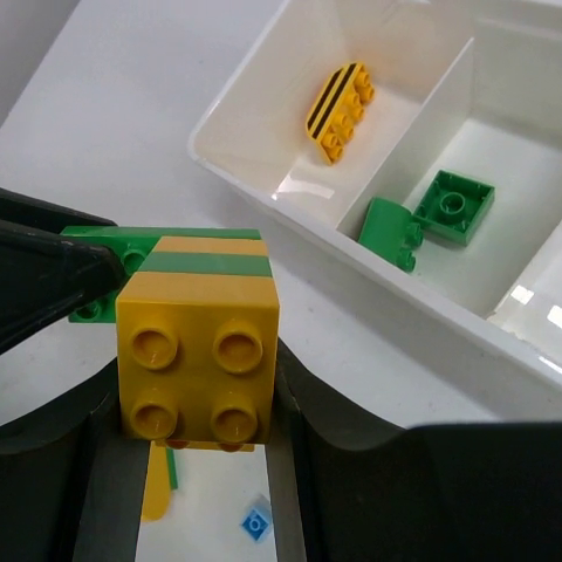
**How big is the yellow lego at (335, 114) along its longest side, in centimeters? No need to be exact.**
6 cm.

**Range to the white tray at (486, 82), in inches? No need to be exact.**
10 in.

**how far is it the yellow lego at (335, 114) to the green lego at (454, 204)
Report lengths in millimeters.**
97 mm.

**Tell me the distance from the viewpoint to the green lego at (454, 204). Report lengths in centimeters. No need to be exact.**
27 cm.

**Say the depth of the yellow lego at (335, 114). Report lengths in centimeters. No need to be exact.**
30 cm.

